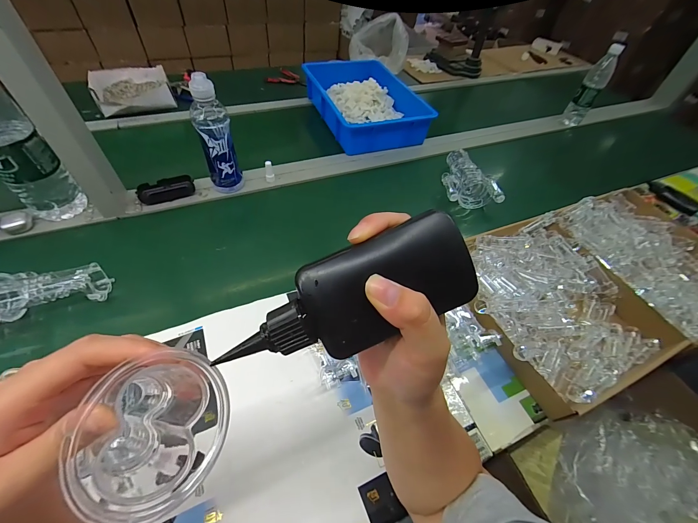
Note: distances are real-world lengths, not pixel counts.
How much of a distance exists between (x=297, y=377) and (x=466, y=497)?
9.81 inches

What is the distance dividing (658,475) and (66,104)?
1210 mm

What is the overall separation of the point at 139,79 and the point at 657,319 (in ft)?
4.69

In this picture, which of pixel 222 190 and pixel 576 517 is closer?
pixel 576 517

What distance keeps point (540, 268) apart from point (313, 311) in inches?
20.58

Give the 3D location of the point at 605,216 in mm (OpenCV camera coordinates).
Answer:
(556, -98, 658)

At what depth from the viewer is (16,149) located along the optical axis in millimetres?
494

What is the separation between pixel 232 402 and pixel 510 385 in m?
0.41

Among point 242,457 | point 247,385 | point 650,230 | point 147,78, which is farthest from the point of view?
point 147,78

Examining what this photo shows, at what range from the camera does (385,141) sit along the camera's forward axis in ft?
2.77

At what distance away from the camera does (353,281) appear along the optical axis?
156mm

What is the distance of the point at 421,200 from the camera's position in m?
0.83

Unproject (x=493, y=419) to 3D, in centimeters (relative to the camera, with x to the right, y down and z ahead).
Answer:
(20.2, 22.1, 42.3)

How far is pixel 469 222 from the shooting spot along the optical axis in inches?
30.40

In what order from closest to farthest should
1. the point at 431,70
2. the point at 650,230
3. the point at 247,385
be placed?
1. the point at 247,385
2. the point at 650,230
3. the point at 431,70

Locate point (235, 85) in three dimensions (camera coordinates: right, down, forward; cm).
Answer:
(-37.9, -58.5, 100.7)

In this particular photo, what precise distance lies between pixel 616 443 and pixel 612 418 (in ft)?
0.16

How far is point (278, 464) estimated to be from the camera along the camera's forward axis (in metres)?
0.38

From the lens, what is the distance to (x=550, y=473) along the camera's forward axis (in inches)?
20.30

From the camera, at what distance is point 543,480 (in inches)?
20.27

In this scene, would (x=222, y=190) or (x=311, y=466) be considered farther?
(x=222, y=190)

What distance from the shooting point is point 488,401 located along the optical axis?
0.44m

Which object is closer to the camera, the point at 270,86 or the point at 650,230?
the point at 650,230
